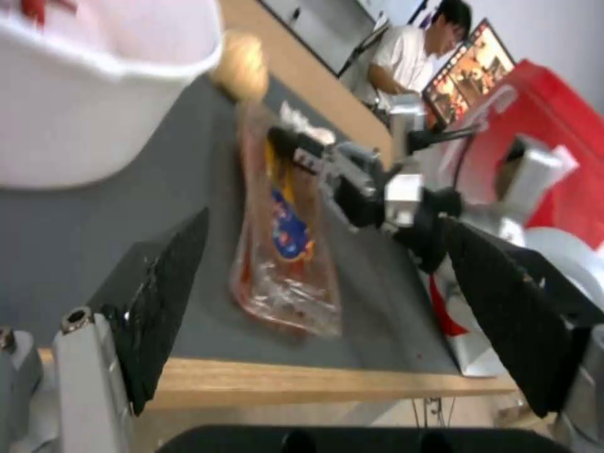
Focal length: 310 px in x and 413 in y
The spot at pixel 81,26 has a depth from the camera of 0.261 m.
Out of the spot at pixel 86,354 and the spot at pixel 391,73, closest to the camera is the spot at pixel 86,354.
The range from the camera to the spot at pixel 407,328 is 0.431 m.
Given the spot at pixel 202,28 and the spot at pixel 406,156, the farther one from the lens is the spot at pixel 406,156.
